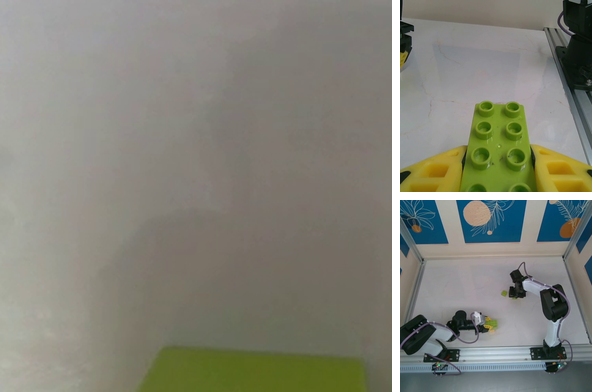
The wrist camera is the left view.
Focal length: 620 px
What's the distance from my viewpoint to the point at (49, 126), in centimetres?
Approx. 9.8 centimetres.
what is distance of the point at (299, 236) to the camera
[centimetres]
Approx. 9.3 centimetres.
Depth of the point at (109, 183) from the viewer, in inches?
Approx. 3.8 inches.
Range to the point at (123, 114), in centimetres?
Approx. 9.5 centimetres.
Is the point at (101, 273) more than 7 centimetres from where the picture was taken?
Yep.
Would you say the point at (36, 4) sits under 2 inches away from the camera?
Nope.
